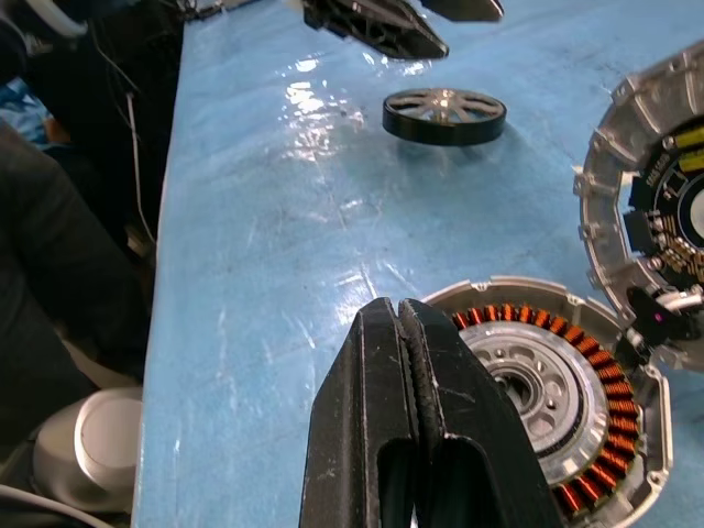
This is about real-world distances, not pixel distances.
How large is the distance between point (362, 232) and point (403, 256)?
0.114ft

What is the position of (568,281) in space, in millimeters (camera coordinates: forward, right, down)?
(201, 103, 7)

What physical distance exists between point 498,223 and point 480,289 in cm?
8.4

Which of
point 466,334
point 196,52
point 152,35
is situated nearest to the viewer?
point 466,334

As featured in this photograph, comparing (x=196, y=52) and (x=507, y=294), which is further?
(x=196, y=52)

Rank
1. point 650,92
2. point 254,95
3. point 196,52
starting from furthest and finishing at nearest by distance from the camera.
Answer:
point 196,52 → point 254,95 → point 650,92

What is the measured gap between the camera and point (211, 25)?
0.739 m

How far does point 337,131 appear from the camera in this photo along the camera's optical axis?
1.174ft

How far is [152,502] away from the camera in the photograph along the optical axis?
0.592 ft

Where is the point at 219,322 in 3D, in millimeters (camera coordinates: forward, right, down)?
(242, -70, 32)

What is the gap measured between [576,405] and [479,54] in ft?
1.210

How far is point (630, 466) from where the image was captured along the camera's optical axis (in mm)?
124

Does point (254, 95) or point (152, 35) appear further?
point (152, 35)

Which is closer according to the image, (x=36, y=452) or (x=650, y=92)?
(x=650, y=92)

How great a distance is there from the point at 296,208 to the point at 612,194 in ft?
0.654

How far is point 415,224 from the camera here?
0.257m

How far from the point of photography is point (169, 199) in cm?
35.9

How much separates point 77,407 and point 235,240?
0.182 metres

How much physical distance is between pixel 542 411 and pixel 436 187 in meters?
0.171

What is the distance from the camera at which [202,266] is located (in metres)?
0.283

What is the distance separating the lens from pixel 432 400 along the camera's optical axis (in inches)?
2.50

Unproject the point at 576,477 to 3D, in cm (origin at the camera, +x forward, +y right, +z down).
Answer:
(12.5, 6.7, 6.1)

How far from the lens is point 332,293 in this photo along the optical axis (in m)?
0.234
